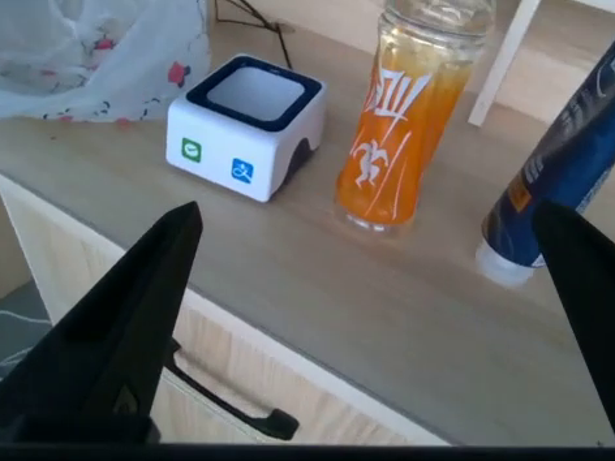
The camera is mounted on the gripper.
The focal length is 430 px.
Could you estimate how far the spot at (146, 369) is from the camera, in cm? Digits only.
8.9
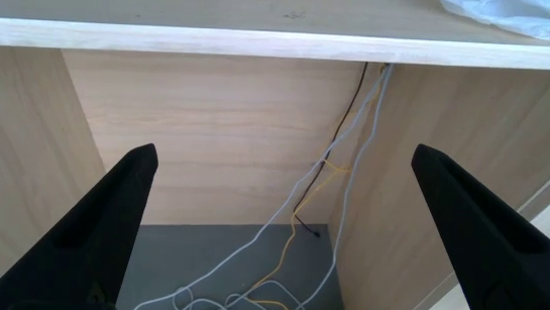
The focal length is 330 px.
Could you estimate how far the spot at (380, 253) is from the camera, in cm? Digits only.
80.3
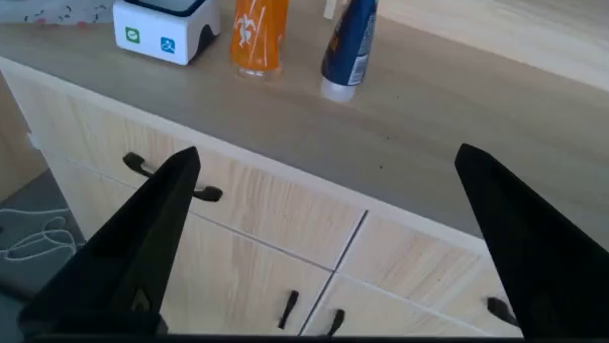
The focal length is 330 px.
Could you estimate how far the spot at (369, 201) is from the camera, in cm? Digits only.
33.6
